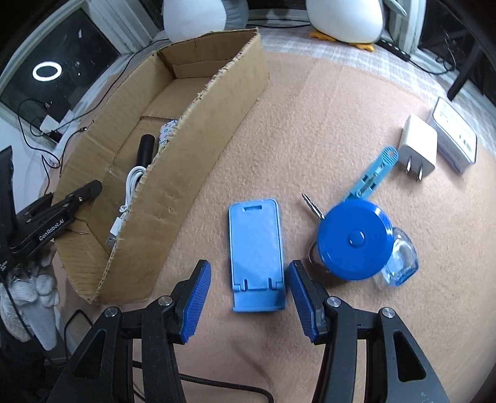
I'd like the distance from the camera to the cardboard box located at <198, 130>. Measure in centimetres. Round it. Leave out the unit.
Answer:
11
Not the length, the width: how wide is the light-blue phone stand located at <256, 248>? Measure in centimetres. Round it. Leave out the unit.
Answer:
4
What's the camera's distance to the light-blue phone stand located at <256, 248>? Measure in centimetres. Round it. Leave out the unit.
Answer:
13
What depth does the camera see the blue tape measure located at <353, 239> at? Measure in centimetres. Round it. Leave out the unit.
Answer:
10
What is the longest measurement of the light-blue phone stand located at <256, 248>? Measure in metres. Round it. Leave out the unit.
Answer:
0.08
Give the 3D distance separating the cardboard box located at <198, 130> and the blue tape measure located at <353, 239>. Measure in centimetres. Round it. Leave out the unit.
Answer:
12
